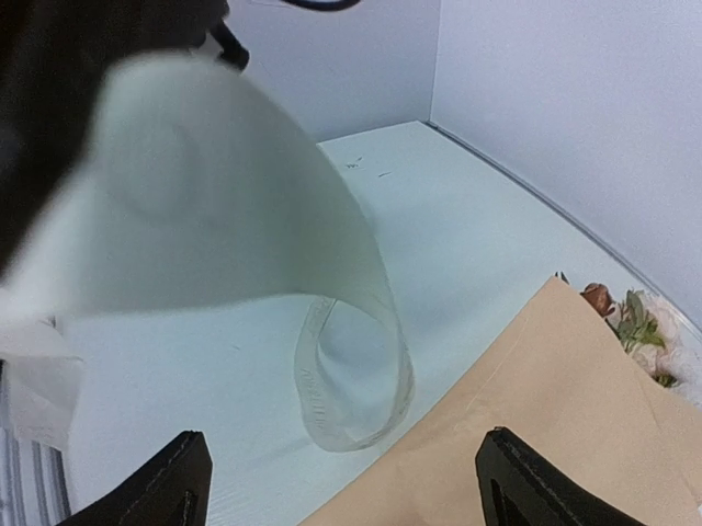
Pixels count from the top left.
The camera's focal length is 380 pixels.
Looking at this photo, what's the depth of the tan paper at (x=548, y=422) (cm)? 25
Of the surface at (x=544, y=298) and the surface at (x=410, y=238), which sits deeper in the scene? surface at (x=410, y=238)
Camera-to-flowers at (x=627, y=320) range (cm)? 32
I'd like the distance from the camera to the surface at (x=74, y=350). Use cm. 35
